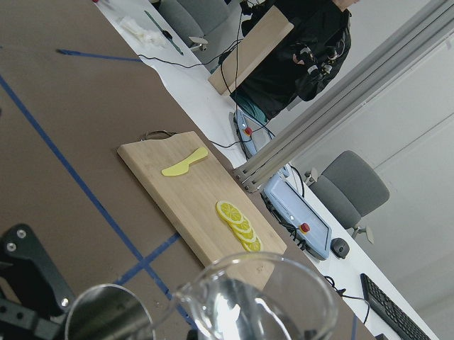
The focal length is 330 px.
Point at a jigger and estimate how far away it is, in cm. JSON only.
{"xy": [106, 313], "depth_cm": 20.3}
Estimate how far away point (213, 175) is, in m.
0.68
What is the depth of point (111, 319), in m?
0.20
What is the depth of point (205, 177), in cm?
64.7
